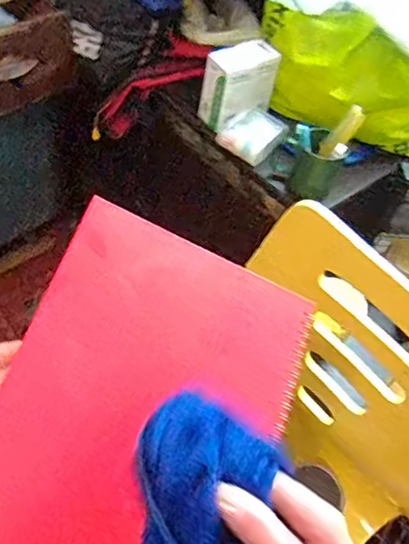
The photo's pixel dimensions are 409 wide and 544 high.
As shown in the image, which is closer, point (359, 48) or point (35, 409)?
point (35, 409)

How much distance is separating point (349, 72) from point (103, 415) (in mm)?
799

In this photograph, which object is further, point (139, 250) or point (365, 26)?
point (365, 26)

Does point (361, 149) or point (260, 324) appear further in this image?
point (361, 149)

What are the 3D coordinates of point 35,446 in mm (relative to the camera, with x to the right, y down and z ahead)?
(-116, 117, 386)

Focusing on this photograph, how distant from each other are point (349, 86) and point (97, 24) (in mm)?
558

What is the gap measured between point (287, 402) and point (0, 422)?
21.6 cm

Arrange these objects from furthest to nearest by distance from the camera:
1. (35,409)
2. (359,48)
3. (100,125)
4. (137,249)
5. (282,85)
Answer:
(100,125) > (282,85) > (359,48) > (137,249) > (35,409)

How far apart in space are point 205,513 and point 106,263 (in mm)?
210

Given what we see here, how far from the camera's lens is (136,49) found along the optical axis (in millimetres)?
1186

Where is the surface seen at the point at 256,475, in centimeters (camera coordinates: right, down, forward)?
(2.2, 9.2, 27.4)

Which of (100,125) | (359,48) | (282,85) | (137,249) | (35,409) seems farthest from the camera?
(100,125)

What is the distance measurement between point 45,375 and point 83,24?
0.985 metres

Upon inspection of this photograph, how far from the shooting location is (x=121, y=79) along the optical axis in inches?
47.84

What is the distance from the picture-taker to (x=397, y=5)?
3.306 feet

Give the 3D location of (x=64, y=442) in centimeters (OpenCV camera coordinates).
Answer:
(-9.8, 11.7, 39.6)

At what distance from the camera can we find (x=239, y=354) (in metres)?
0.444

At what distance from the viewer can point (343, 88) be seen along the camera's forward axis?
3.285 feet

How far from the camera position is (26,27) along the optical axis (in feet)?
3.610

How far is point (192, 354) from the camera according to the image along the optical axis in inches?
17.05

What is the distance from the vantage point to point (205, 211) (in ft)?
3.787

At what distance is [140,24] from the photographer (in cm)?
115.9
